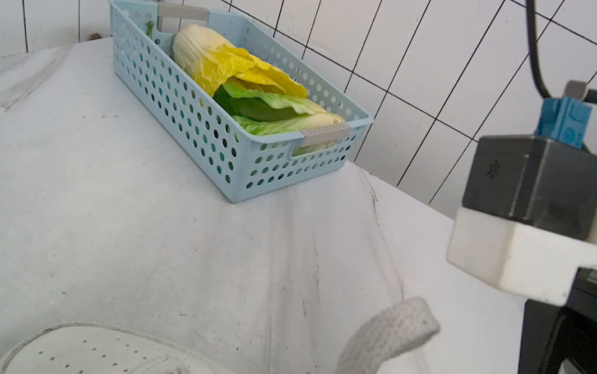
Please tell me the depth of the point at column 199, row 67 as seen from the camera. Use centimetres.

Estimated at 43.9 centimetres.

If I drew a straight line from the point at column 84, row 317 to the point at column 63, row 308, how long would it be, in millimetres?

Just about 15 millimetres.

